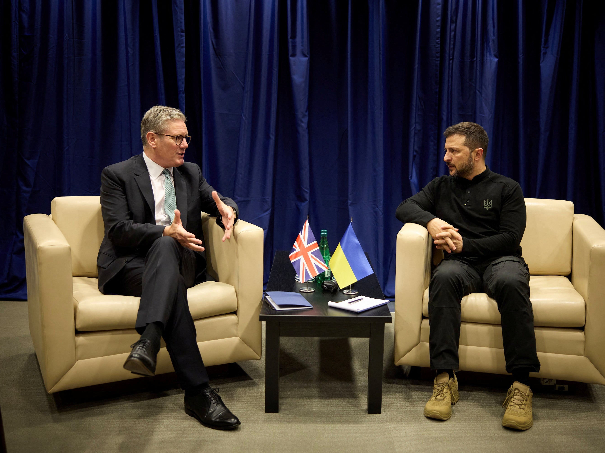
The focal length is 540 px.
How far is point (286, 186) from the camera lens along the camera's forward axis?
3.78 metres

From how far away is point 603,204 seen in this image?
3.62 metres

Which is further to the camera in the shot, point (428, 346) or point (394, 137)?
point (394, 137)

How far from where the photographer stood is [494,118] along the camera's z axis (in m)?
3.62

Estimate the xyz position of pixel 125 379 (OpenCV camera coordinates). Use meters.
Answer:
(-0.77, 0.67, 2.37)

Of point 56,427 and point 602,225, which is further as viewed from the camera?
point 602,225

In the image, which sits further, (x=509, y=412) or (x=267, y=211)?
(x=267, y=211)

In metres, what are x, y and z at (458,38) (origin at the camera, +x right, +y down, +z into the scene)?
(1.01, -1.22, 3.49)

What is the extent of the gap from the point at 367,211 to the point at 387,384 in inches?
58.1

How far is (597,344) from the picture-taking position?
2.23m

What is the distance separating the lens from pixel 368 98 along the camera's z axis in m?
3.61

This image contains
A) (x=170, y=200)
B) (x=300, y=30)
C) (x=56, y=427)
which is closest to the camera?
(x=56, y=427)

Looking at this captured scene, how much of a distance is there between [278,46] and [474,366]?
235 centimetres

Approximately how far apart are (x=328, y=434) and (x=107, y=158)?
2498 millimetres

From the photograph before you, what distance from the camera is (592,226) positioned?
101 inches

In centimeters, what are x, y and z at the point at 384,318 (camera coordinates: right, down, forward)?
(32, 35, 209)

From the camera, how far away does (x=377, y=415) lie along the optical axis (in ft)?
7.16

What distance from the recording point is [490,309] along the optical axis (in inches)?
90.0

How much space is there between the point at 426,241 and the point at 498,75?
1774 millimetres

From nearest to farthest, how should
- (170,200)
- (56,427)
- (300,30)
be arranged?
(56,427)
(170,200)
(300,30)

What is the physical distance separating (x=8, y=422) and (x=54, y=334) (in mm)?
376

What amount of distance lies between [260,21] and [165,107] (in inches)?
48.8

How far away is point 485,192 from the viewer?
259 cm
